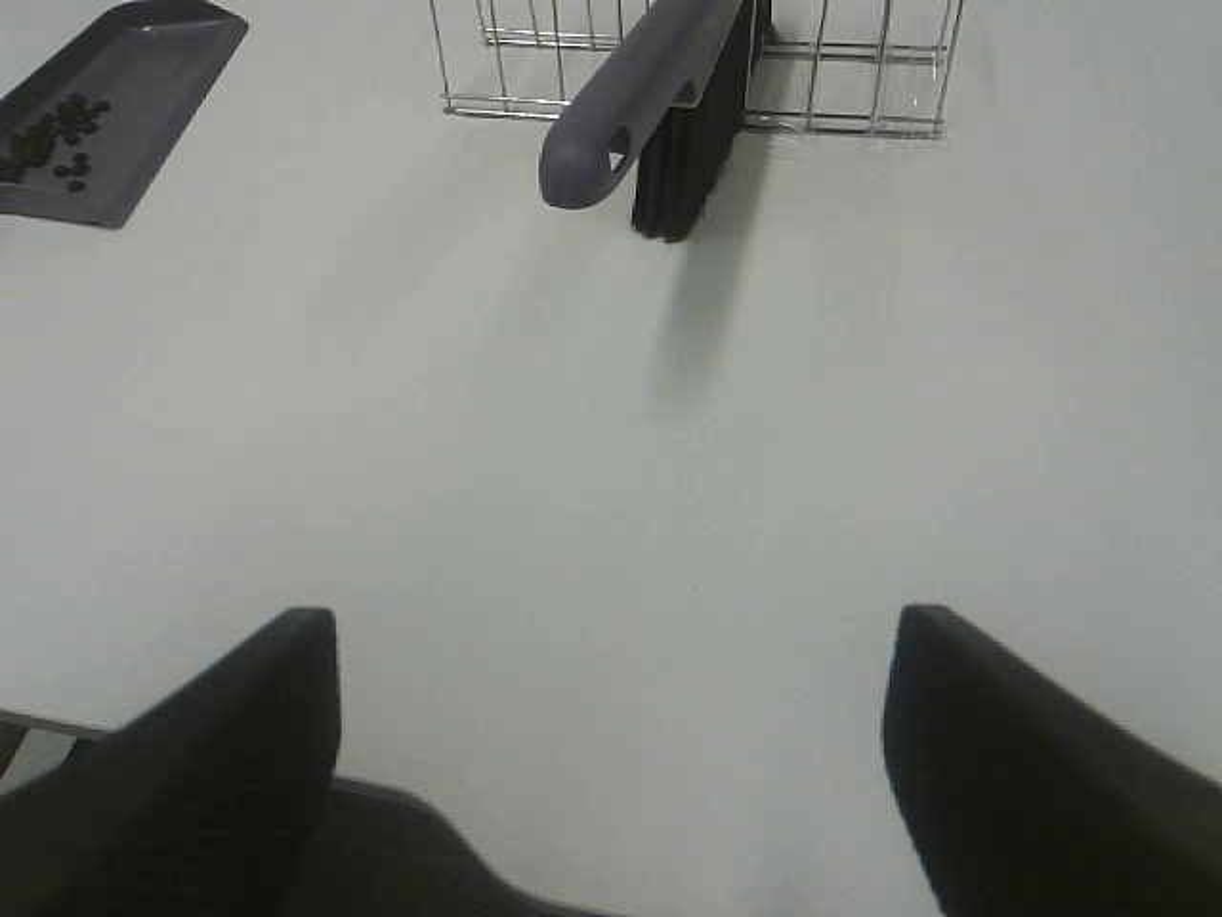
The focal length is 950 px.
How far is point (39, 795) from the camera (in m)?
0.08
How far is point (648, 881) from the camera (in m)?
0.31
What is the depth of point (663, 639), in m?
0.36
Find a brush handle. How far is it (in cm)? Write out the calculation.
Position in the image: (659, 67)
Opposite edges: (602, 66), (661, 115)
Size in pixels = √((661 − 602)² + (115 − 66)²) = 77 px
Real size ≈ 2.9 cm
Distance = focal length × real size / size in pixels = 950 × 2.9 / 77 = 35.8 cm
